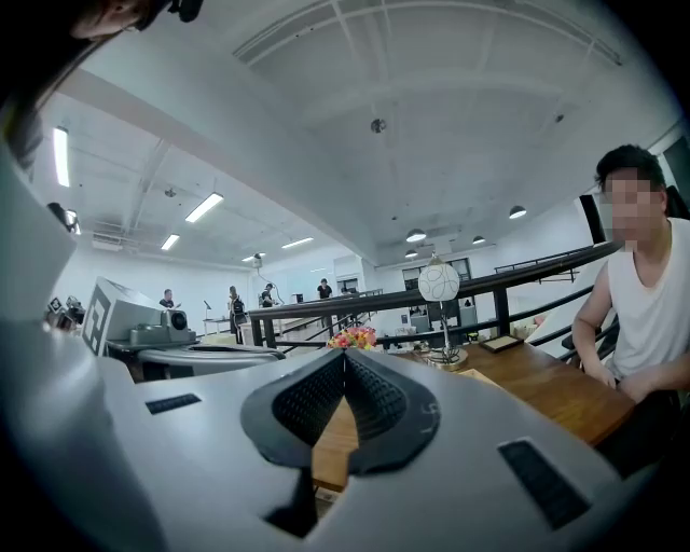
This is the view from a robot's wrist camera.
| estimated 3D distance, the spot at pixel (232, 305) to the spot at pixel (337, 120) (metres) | 3.80 |
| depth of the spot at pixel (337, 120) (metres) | 1.88 |
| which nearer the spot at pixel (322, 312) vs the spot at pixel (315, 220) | spot at pixel (322, 312) |
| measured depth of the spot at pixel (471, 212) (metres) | 4.64 |
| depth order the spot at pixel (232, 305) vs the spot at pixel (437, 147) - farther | spot at pixel (232, 305) |
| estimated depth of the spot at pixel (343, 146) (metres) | 2.36 |
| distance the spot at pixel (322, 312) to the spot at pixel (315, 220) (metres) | 1.81 |
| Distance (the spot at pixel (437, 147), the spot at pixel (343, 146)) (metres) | 1.77 |
